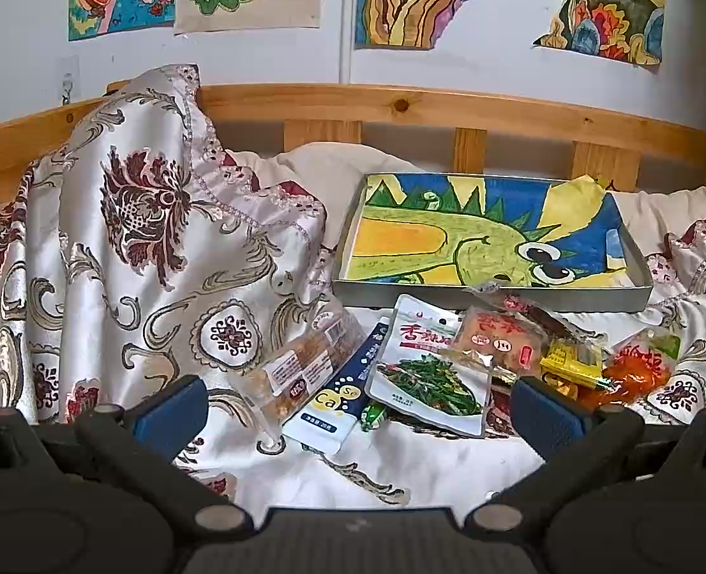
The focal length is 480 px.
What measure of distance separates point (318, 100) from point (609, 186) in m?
0.474

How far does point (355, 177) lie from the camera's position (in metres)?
0.659

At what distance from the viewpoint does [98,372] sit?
10.35 inches

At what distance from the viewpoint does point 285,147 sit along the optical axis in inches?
27.60

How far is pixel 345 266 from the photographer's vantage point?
546 mm

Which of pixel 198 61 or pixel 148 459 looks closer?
pixel 148 459

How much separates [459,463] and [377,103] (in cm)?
52.5

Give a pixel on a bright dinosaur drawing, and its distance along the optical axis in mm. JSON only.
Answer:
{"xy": [482, 236], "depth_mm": 590}

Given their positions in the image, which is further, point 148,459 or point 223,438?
point 223,438

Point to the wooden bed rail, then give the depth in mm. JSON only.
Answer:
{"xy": [420, 108], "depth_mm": 649}

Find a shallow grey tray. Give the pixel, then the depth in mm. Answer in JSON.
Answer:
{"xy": [420, 294], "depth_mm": 477}

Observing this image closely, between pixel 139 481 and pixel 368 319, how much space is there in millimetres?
416

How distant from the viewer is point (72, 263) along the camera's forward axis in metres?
0.300

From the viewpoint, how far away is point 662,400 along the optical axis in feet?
1.006

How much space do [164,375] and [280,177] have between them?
0.353 metres

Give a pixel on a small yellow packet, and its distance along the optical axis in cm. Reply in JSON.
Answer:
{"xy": [573, 361], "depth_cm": 35.3}

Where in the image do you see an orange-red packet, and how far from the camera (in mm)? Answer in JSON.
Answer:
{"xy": [633, 372], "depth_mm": 344}

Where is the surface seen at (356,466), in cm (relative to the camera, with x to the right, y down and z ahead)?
(0.2, 12.3, 30.8)

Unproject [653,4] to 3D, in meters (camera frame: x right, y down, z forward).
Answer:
(0.501, -0.464, 0.566)

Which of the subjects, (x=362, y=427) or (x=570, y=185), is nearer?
(x=362, y=427)

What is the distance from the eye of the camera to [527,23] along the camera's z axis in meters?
0.626

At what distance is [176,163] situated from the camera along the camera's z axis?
1.637ft

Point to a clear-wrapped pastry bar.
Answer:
(300, 364)
